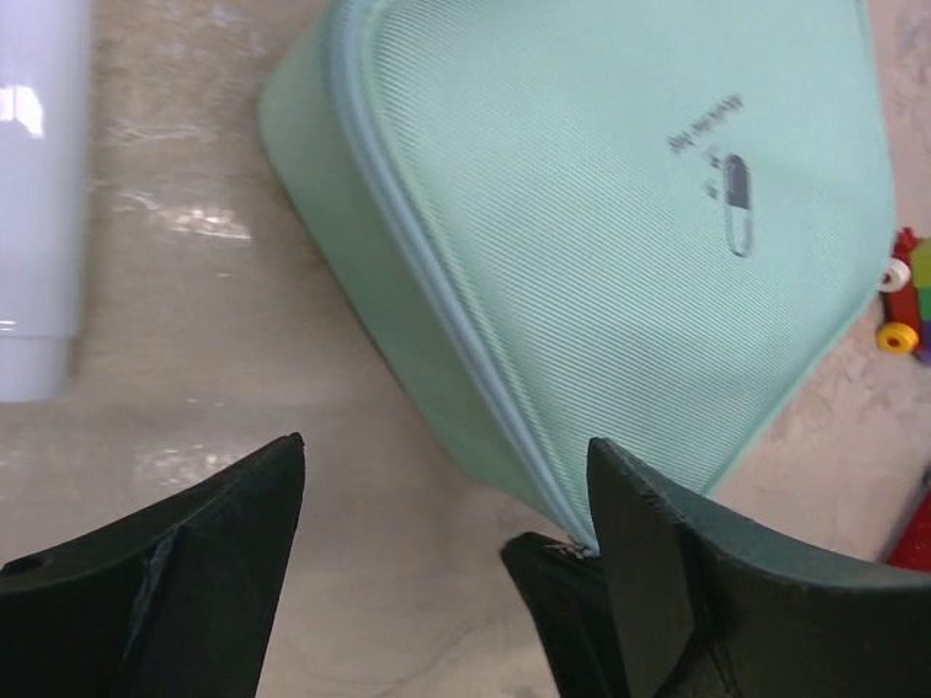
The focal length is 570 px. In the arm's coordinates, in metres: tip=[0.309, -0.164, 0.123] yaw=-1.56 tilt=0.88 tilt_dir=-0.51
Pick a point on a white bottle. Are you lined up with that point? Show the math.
White bottle: pixel (47, 42)
Spot straight below the gripper: (318, 386)
Gap right in the image ≈ -0.084 m
Gap up in the image ≈ 0.109 m
Image right, in the arm's axes = (cos(yaw), sin(yaw)) = (cos(-1.56), sin(-1.56)) = (0.011, -1.000)
Image up, in the arm's axes = (-sin(yaw), cos(yaw)) = (1.000, 0.011)
Move = gap right × image right + gap up × image up = -0.084 × (0.011, -1.000) + 0.109 × (1.000, 0.011) = (0.108, 0.085) m
Goal = tip + move = (0.309, -0.164) + (0.108, 0.085) = (0.417, -0.079) m
Length of the move = √(0.108² + 0.085²) = 0.137 m
Lined up (within 0.02 m)? 0.137 ≥ 0.02, so no
